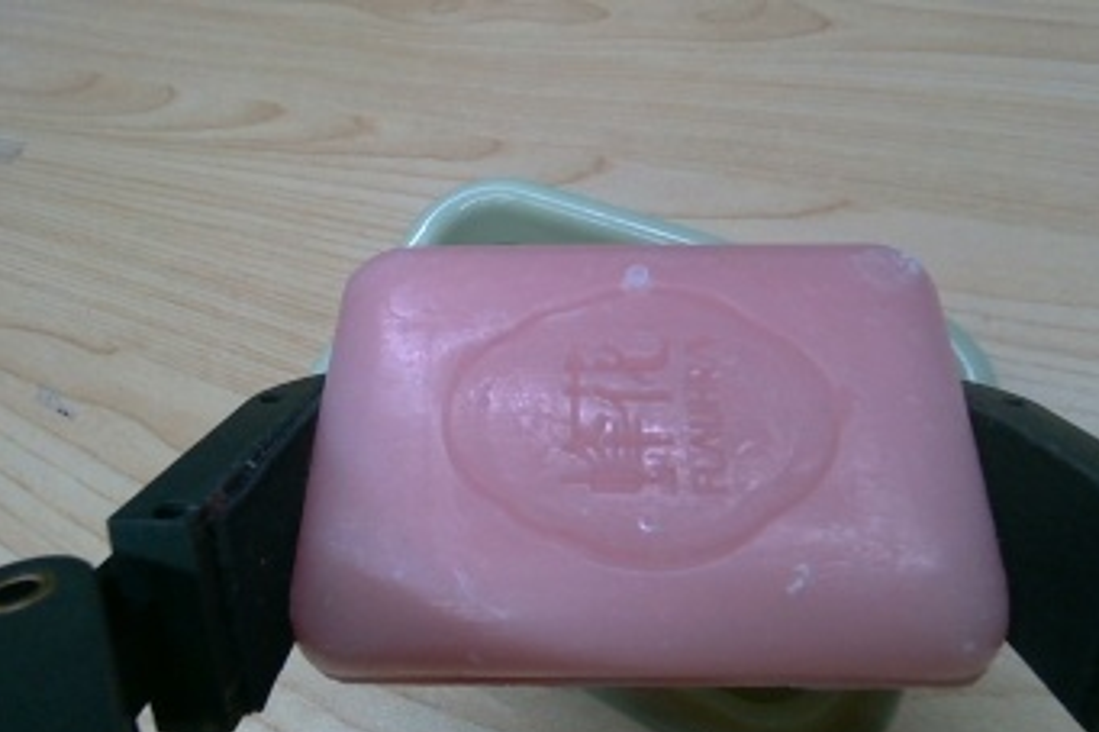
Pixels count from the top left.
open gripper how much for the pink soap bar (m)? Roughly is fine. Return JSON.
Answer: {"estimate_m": 0.05}
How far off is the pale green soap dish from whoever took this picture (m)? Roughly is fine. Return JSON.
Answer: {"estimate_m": 0.15}
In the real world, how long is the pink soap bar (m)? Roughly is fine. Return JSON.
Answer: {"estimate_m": 0.07}
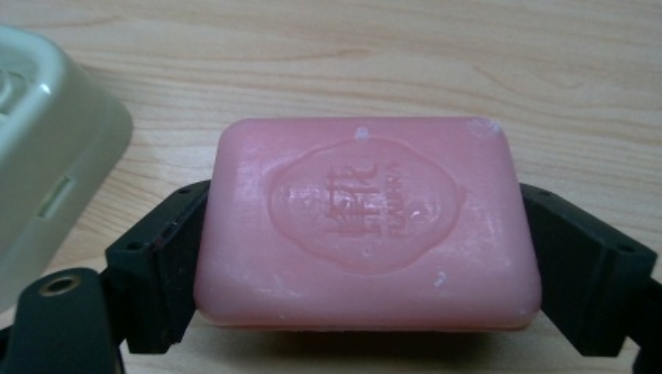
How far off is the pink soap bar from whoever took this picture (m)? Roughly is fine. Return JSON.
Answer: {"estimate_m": 0.07}
